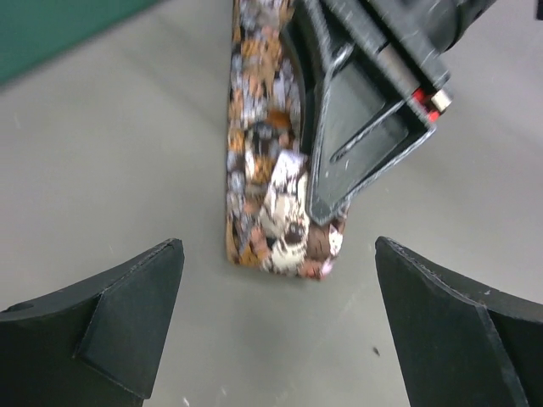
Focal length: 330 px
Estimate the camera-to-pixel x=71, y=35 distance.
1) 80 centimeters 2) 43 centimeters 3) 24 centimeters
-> 3) 24 centimeters
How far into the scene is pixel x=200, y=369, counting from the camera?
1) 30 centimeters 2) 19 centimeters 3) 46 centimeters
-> 2) 19 centimeters
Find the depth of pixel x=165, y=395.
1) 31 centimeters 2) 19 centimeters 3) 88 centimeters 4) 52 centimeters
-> 2) 19 centimeters
